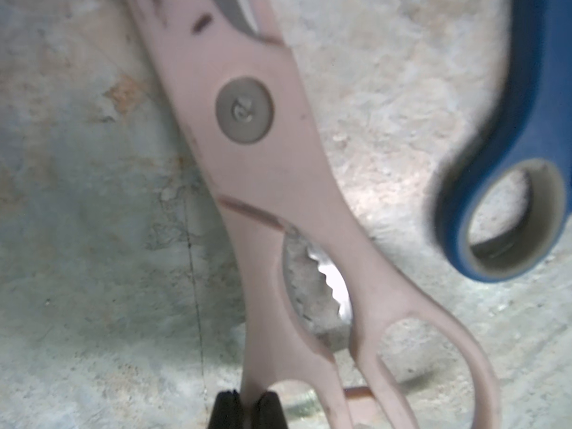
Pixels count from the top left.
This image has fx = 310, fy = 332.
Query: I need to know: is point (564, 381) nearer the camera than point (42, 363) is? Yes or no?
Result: No
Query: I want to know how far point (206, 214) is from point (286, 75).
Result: Approximately 4.1 cm
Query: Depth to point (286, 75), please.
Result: Approximately 7.0 cm
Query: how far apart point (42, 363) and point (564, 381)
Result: Approximately 19.6 cm
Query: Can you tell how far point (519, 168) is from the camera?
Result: Approximately 8.5 cm
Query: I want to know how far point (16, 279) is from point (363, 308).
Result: Approximately 10.4 cm
